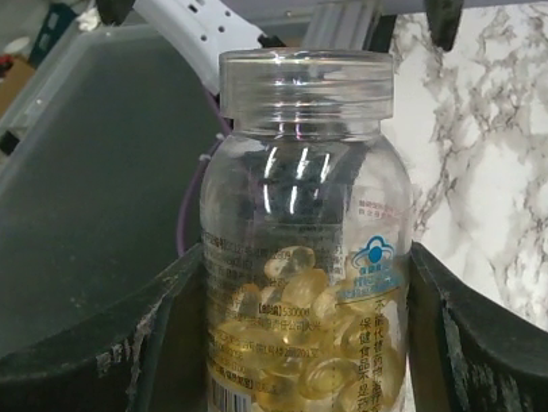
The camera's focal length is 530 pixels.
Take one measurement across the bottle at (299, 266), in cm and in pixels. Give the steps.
Actual size ≈ 4.4 cm
Edge pixels: (207, 266), (408, 266)
Size in the image = 408 − 207 = 201 px
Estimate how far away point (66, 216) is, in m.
0.661
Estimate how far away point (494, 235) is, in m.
0.482
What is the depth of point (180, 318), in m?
0.105
